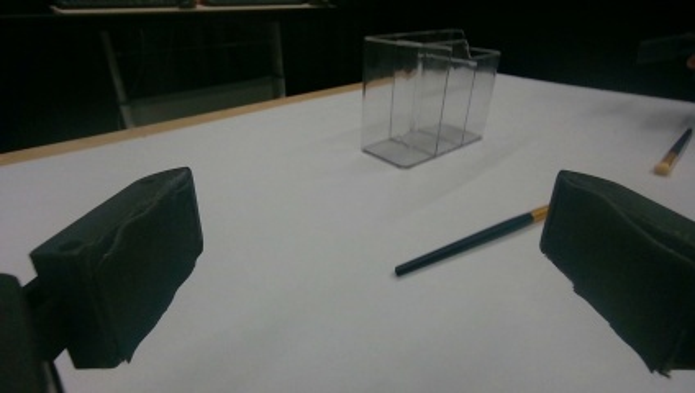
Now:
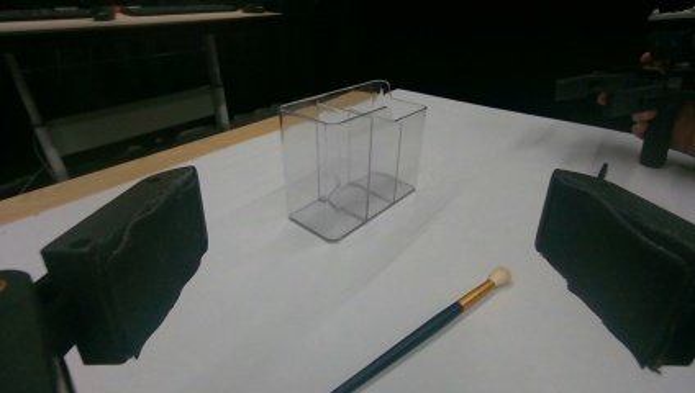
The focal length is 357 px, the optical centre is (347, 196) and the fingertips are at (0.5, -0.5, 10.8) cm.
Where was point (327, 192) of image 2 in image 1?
[398, 134]
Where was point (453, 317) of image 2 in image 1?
[520, 226]
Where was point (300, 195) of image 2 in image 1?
[373, 135]
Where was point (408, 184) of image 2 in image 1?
[476, 133]
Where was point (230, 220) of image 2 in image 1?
[306, 149]
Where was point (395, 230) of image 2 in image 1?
[462, 168]
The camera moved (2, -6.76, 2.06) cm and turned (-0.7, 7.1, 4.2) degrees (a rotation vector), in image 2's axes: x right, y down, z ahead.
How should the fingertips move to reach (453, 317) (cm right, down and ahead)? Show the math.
Same point in image 1: (520, 226)
Lens distortion: small
With the camera's turn undone = (520, 226) rotated by (0.7, -7.1, -4.2) degrees = (470, 210)
Parallax in y = 210 − 317 = -107 px
Pixels from centre = 210 − 196 = 14 px
Depth = (focal length × move down − pixels from centre × move ahead) / parallax = (357 × (-6.76) − 14 × 2.06) / (-107) = (-2413.32 − 28.84) / (-107) = -2442.16 / (-107) = 22.8 cm
Right of the camera = (x − centre x) × depth / focal length = (453 − 347) × 22.8 / 357 = 6.8 cm
Down from the camera = (y − centre y) × depth / focal length = (317 − 196) × 22.8 / 357 = 7.7 cm
Offset = (right, down, depth) − fingertips = (6.8, 7.7, 22.8) − (0.5, -0.5, 10.8) = (6.3, 8.2, 12.0) cm
Between the fingers? no
